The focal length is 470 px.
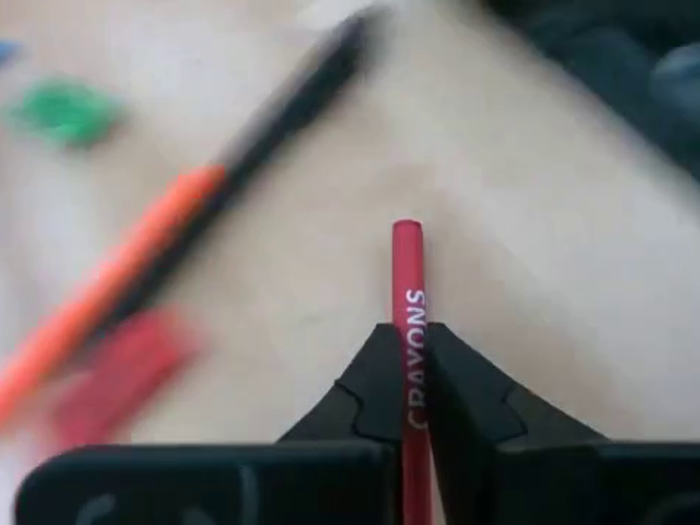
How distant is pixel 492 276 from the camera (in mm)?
118

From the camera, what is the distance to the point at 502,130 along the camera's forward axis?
0.432 ft

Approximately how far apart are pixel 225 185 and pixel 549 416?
4.53 inches

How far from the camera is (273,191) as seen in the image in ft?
0.482

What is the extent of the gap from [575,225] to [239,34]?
5.48 inches

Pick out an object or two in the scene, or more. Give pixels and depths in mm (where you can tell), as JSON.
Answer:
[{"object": "stick", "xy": [410, 382]}, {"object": "red crayon", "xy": [406, 270], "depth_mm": 114}]

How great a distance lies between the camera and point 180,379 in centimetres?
13.2

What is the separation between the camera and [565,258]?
0.373ft

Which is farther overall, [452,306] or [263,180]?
[263,180]

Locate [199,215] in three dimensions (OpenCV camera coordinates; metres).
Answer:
(-0.046, -0.014, 0.146)

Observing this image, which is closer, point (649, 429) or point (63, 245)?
point (649, 429)

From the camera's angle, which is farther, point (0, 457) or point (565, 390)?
point (0, 457)

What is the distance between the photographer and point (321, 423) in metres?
0.063

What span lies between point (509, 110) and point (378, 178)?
42 millimetres

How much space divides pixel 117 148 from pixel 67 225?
0.033 m

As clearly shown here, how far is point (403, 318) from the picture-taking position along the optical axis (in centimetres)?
10.8

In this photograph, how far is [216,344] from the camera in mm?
133

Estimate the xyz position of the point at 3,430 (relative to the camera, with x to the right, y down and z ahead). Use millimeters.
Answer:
(-104, 51, 144)
